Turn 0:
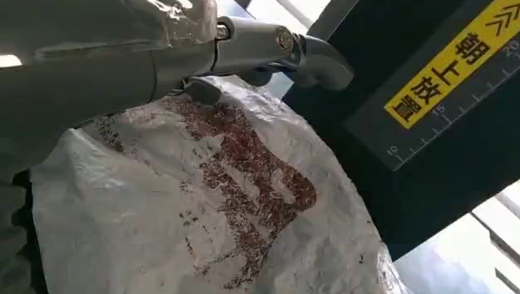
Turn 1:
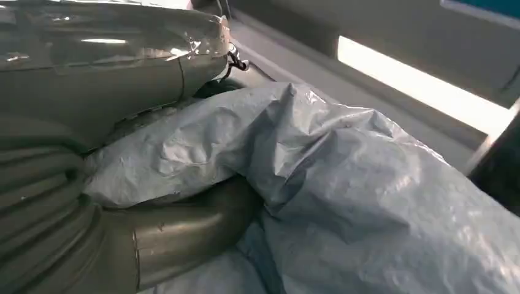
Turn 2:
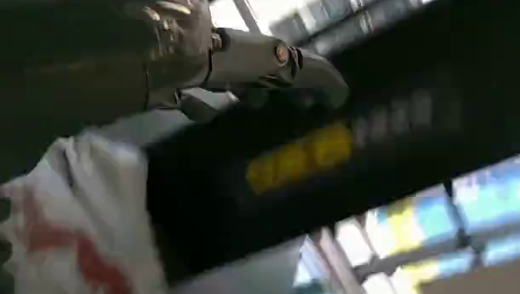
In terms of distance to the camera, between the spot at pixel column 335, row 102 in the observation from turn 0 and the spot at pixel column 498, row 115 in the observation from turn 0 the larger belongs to the spot at pixel column 335, row 102 in the observation from turn 0.
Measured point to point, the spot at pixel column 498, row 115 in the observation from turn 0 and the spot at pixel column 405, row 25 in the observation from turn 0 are 7.4 cm apart.
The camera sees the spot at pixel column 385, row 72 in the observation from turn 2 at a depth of 26.9 cm.
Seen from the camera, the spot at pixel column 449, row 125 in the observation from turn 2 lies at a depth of 27.1 cm.
